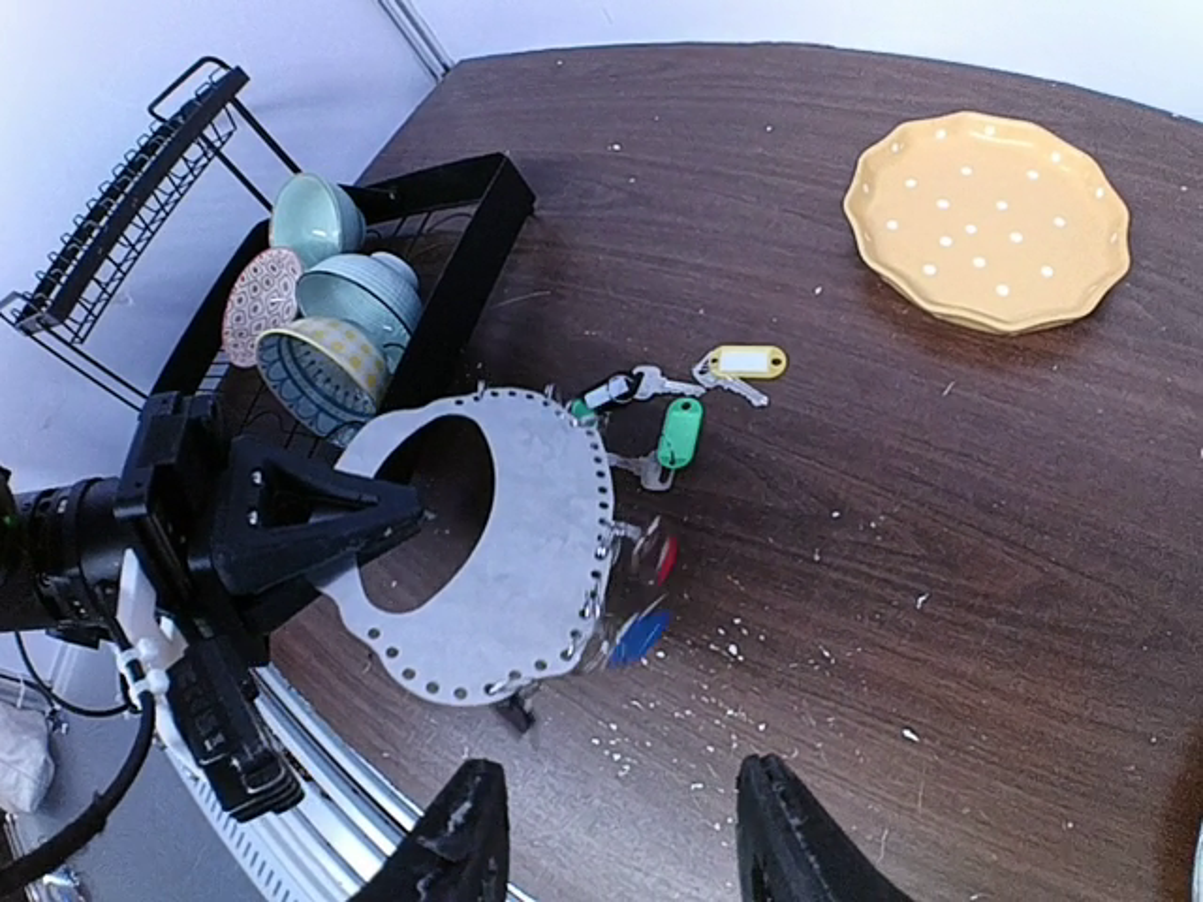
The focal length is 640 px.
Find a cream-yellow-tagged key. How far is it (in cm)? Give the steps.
Pixel: (734, 361)
Edge pixels: (709, 362), (786, 362)
Span in the image = 786 - 709 = 77 px
Actual span: about 4.8 cm
Depth = focal length * actual span / span in the image = 640 * 4.8 / 77 = 39.9 cm
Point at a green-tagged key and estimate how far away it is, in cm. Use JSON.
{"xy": [683, 421], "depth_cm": 38.5}
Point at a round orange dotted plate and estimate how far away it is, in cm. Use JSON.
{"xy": [997, 224], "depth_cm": 34.9}
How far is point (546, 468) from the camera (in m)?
0.263
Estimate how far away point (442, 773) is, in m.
0.350
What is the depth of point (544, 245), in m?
0.506
